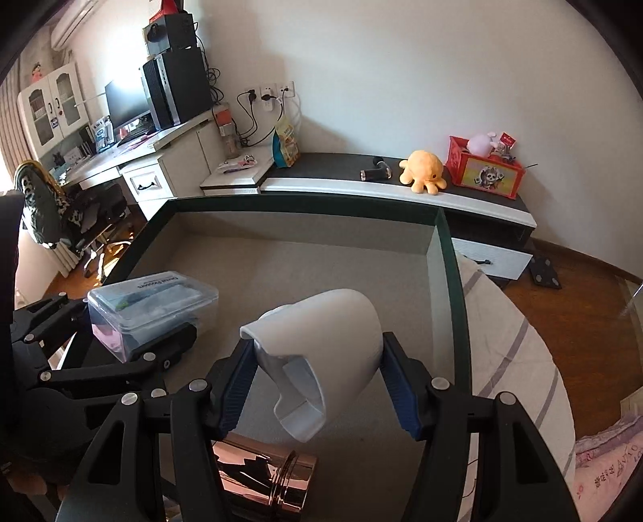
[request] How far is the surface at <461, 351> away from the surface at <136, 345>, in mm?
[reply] 179 mm
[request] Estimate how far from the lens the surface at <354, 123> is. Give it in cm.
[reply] 98.1 cm
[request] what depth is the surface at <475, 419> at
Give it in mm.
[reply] 57 mm
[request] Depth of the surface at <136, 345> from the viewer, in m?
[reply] 0.108 m
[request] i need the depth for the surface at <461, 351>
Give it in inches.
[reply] 4.4 in
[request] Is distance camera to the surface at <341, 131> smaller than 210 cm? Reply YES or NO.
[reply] YES
